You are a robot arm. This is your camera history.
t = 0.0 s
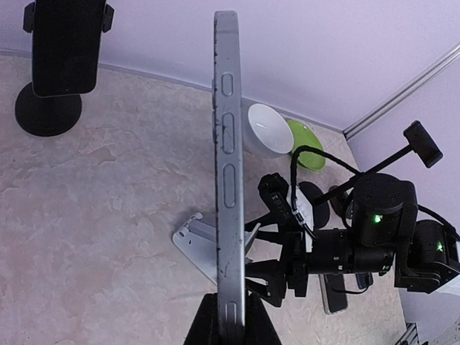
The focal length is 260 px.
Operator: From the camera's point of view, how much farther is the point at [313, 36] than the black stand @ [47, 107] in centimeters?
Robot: About 19.0cm
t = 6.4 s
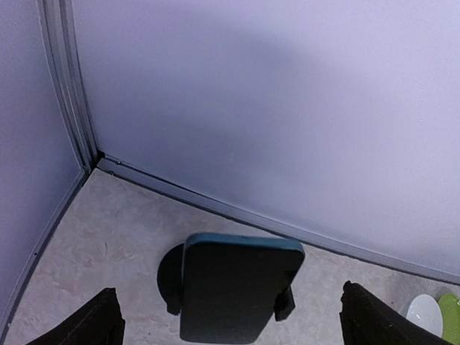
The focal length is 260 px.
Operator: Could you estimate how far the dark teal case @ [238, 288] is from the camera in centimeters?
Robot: About 15.7cm
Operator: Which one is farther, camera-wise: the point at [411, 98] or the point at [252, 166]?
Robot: The point at [252, 166]
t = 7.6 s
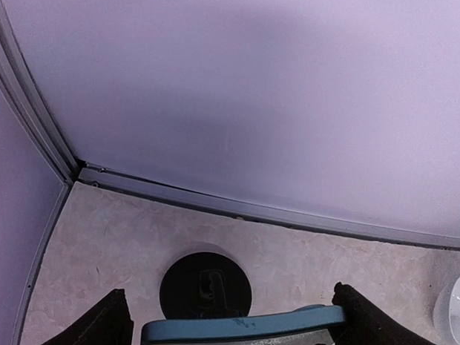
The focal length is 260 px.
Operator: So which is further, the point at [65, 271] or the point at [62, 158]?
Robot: The point at [62, 158]
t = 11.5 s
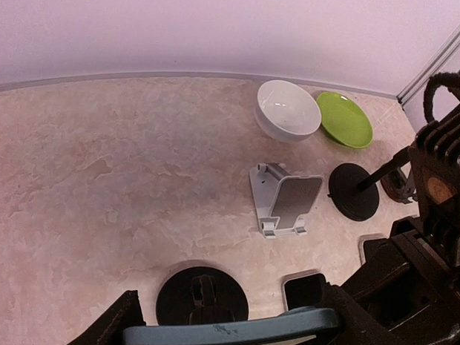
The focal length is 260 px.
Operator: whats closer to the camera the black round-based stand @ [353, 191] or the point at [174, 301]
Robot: The point at [174, 301]
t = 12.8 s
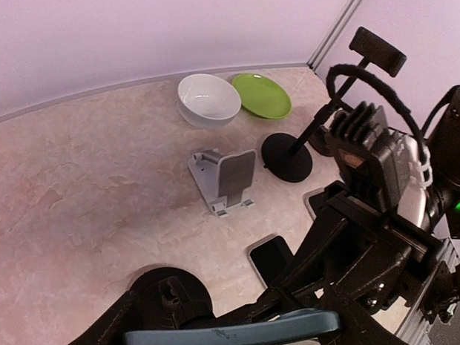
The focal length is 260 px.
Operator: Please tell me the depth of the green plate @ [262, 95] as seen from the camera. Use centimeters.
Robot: About 59.6cm
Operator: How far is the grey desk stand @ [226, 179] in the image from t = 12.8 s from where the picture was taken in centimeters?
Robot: About 36.6cm
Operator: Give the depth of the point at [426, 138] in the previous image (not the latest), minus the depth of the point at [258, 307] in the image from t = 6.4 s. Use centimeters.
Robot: -10.2cm
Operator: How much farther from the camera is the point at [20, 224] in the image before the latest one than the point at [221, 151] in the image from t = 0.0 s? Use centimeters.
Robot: 21.4cm
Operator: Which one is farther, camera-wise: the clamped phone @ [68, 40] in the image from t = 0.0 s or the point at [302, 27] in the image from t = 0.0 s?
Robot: The point at [302, 27] in the image from t = 0.0 s
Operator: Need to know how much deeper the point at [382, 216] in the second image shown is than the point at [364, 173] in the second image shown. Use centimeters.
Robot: About 5.9cm
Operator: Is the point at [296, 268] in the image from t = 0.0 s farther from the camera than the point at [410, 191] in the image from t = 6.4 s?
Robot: No
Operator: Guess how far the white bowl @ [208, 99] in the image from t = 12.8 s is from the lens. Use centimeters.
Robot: About 50.4cm
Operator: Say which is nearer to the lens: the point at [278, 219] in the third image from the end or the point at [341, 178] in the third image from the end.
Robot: The point at [341, 178] in the third image from the end
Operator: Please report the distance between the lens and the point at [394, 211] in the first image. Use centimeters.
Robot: About 22.7cm
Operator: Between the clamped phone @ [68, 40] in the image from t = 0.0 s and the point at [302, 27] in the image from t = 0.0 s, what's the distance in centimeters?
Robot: About 45.7cm
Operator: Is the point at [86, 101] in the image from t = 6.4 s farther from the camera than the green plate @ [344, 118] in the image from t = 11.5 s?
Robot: No
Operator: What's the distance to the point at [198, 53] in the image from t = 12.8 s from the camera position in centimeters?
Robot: About 56.2cm
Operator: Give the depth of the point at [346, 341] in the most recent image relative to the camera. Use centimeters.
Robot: About 6.7cm
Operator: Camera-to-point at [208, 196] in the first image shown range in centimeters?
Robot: About 43.0cm
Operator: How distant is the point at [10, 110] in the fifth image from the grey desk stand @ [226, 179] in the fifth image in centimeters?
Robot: About 44.9cm
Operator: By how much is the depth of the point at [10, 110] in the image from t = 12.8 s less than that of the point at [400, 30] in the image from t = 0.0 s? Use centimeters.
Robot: 12.2cm
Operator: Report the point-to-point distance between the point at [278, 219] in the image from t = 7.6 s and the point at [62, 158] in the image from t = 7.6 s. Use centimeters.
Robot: About 34.4cm
